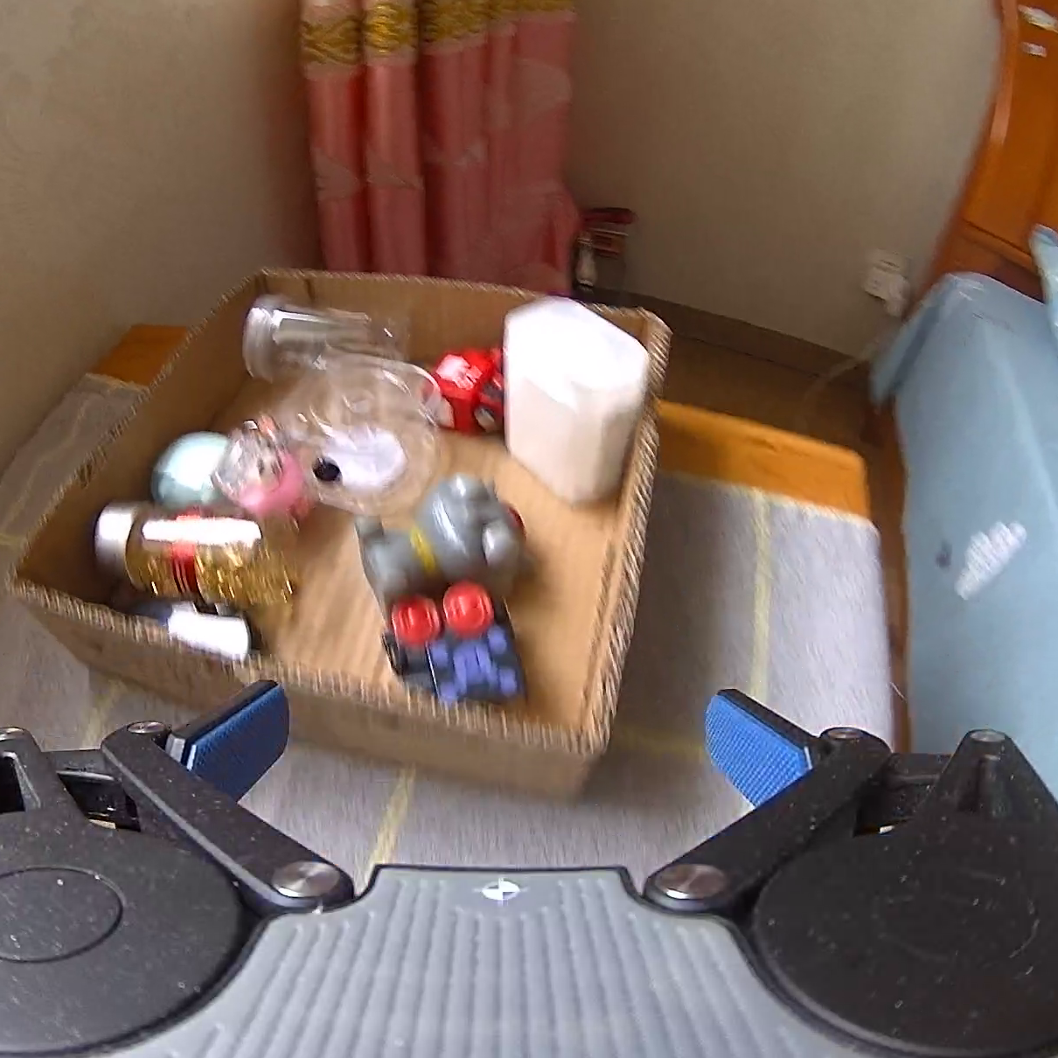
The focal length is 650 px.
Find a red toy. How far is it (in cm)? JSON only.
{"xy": [470, 376], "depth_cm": 34.5}
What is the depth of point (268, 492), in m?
0.288
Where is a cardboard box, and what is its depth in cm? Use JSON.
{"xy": [573, 613], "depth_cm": 29.2}
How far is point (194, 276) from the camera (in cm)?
52.0
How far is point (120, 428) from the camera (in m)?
0.279
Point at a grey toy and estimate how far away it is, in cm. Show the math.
Location: (466, 534)
Edge pixels: (362, 558), (522, 526)
Size in pixels = √((522 − 362)² + (558 − 526)²) = 163 px
Physical size ≈ 6.8 cm
Distance = focal length × physical size ÷ size in pixels = 650 × 6.8 ÷ 163 = 27.1 cm
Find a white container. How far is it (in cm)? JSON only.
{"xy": [577, 376], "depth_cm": 28.4}
